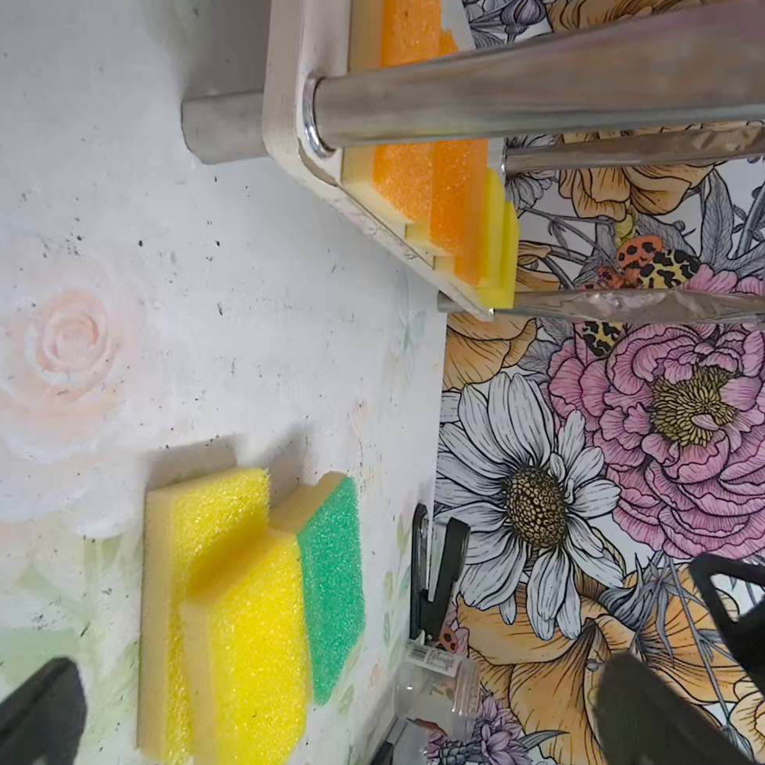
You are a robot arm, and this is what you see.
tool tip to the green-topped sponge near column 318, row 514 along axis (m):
0.180
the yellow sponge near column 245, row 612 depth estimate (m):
0.233
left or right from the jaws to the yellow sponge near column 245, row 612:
left
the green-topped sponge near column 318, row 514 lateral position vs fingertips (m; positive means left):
0.017
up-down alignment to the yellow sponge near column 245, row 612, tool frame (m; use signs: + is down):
0.099
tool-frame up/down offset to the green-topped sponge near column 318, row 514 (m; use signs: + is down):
0.110
